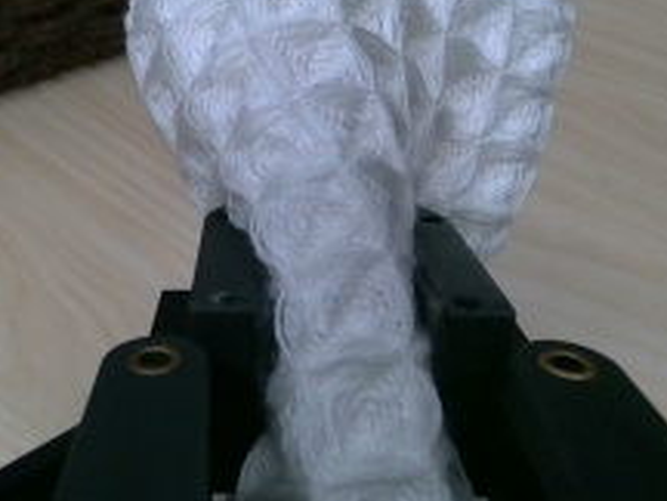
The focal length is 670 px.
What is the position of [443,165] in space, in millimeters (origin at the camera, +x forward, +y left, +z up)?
(109, -17, 14)

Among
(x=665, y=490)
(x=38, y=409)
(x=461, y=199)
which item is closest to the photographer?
(x=665, y=490)

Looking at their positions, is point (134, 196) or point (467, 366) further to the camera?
point (134, 196)

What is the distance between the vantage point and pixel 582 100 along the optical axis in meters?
0.243

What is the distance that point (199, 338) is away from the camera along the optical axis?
0.075 metres

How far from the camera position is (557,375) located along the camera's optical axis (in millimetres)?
72

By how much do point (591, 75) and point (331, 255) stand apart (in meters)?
0.203

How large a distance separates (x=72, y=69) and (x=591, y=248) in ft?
0.620

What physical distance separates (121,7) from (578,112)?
0.163 metres

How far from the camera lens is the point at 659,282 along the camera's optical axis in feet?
0.681

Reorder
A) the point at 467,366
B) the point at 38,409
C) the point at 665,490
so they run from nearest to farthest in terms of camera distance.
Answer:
the point at 665,490, the point at 467,366, the point at 38,409

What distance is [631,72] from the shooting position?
0.825 ft

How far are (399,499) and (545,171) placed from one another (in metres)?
0.176

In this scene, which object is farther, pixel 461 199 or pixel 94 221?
pixel 94 221

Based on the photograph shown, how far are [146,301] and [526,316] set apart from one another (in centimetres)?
10.9

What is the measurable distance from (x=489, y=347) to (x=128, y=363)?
40 millimetres

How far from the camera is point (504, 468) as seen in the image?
72mm

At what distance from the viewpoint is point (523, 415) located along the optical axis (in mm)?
68

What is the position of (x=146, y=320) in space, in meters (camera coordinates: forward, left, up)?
(0.192, 0.054, -0.020)

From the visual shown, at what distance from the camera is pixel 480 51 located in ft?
0.351

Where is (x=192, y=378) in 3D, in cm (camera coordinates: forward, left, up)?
(6.7, 1.4, -1.3)

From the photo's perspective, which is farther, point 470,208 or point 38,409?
point 38,409

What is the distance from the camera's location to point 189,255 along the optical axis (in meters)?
0.203
